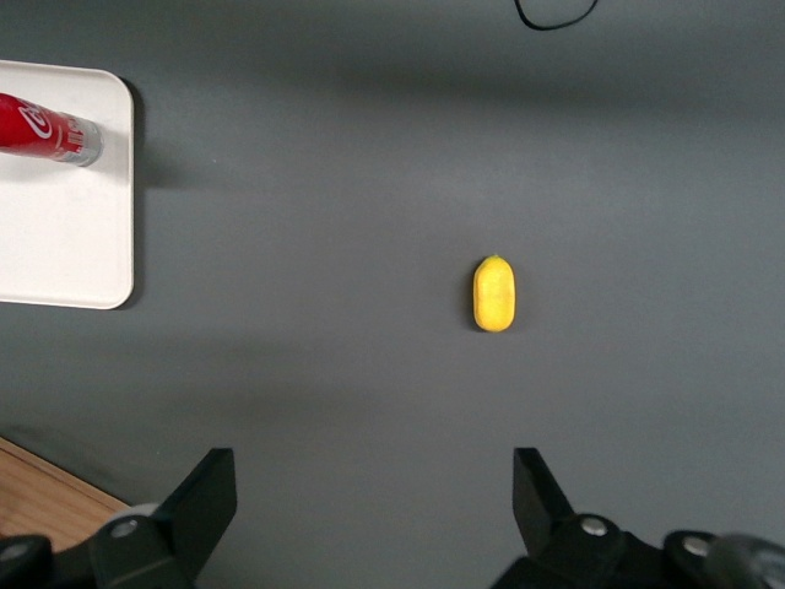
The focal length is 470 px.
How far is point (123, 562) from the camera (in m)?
0.085
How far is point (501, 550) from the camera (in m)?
0.630
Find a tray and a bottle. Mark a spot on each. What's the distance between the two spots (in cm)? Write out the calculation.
Tray: pixel (66, 215), depth ≈ 54.3 cm
Bottle: pixel (33, 131), depth ≈ 43.4 cm
Offset in the image plane ≈ 7.5 cm
Depth offset = 54.3 - 43.4 = 10.9 cm
Total distance = √(offset in the image plane² + depth offset²) = √(7.5² + 10.9²) = 13.2 cm
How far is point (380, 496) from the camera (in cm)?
61.2
